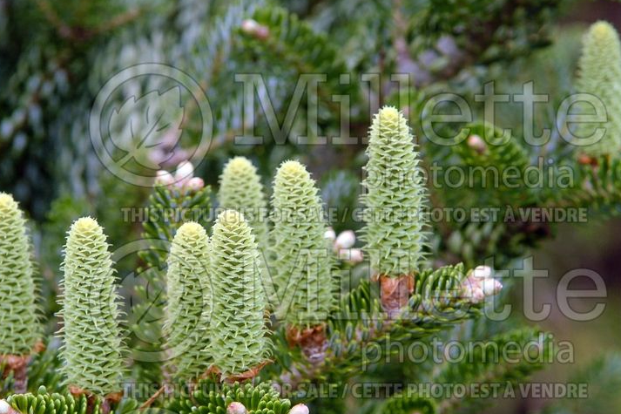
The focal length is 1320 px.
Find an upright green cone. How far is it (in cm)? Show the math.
Location: (90, 311)
Edges: (84, 217), (95, 393)
Span in the image = sqrt((95 - 84)**2 + (393 - 217)**2) = 176 px
Physical span ~ 4.7 cm
Distance = focal length * physical span / span in the image = 1320 * 4.7 / 176 = 35.2 cm
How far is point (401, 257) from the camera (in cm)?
37.2
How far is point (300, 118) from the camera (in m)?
0.500
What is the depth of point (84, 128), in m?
0.535
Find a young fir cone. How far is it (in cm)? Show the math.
Location: (394, 207)
Edges: (390, 106), (395, 312)
Span in the image = sqrt((395 - 390)**2 + (312 - 106)**2) = 206 px
Physical span ~ 5.7 cm
Distance = focal length * physical span / span in the image = 1320 * 5.7 / 206 = 36.5 cm
